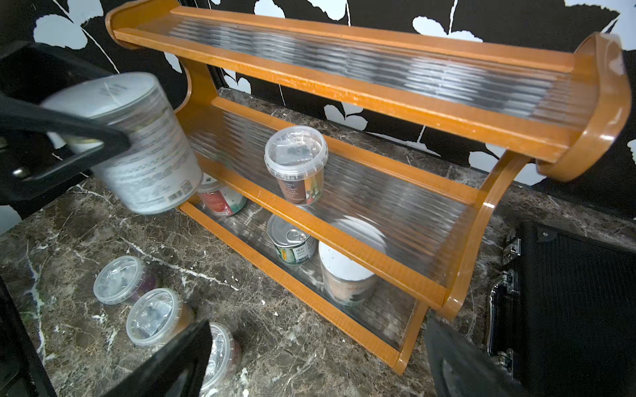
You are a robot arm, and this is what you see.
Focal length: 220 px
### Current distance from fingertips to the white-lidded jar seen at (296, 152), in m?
0.182 m

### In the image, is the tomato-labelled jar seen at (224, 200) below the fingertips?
no

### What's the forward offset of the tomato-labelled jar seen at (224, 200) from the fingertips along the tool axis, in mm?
314 mm

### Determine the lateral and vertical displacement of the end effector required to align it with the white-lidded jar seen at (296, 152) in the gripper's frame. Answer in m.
0.022 m to the left, then 0.026 m up

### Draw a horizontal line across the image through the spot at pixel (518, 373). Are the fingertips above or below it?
above

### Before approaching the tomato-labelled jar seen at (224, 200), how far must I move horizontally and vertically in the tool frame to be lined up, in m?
0.174 m to the left, then 0.094 m down

